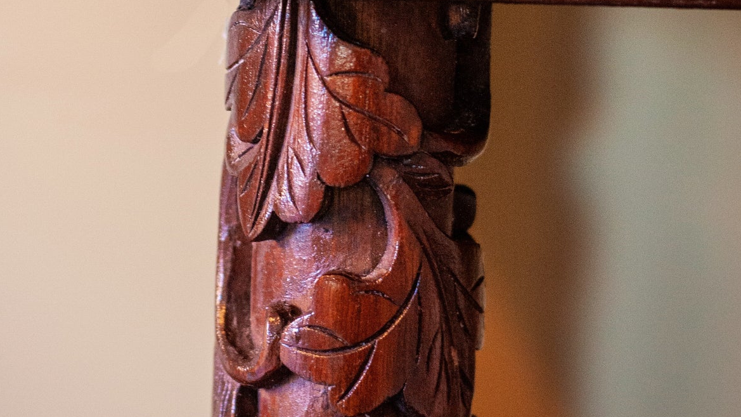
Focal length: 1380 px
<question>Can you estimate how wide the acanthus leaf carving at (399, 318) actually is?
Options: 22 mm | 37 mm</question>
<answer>37 mm</answer>
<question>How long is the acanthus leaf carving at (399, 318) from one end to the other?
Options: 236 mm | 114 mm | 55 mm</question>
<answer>55 mm</answer>
